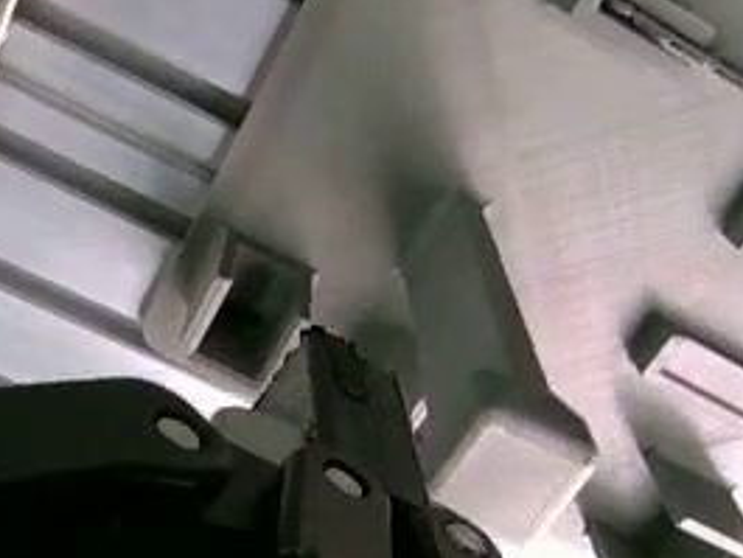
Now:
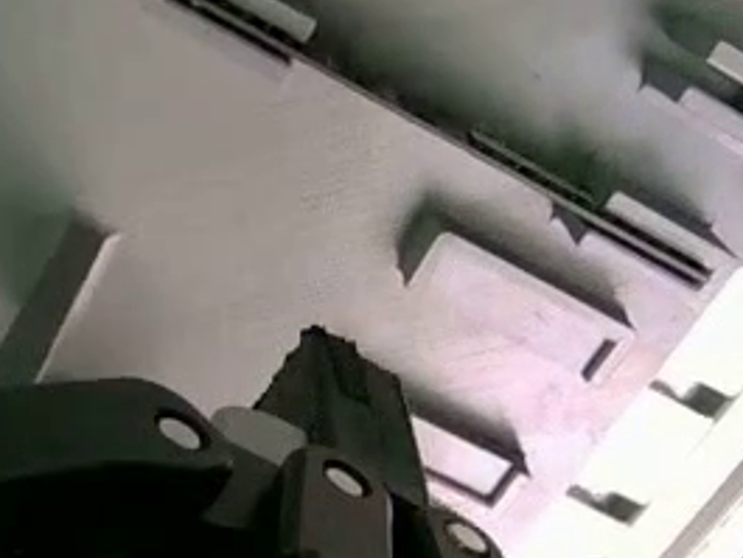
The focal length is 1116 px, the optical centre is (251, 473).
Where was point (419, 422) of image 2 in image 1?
[726, 364]
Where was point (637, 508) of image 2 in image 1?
out of view
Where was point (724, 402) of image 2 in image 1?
out of view
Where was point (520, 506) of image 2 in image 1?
out of view
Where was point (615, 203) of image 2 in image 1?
out of view
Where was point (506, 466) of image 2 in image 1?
out of view
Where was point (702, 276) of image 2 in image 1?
out of view
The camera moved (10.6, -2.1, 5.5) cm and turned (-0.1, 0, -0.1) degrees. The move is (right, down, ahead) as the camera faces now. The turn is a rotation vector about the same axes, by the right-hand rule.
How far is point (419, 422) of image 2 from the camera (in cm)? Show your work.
Match in image 1: (726, 364)
Lens distortion: small
With the camera's turn undone = (726, 364) rotated by (0.1, 0, 0.1) degrees = (726, 363)
Disparity in x = 726 − 419 = 307 px
Pixels from centre = 726 − 251 = 475 px
Depth = (focal length × move right − pixels from centre × move ahead) ÷ disparity = (1116 × 10.6 − 475 × 5.5) ÷ 307 = (11829.6 − 2612.5) ÷ 307 = 9217.1 ÷ 307 = 30.0 cm
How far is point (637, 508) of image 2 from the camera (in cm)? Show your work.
Match in image 1: out of view, so can't triangulate
Depth by eye ≈ 32.5 cm
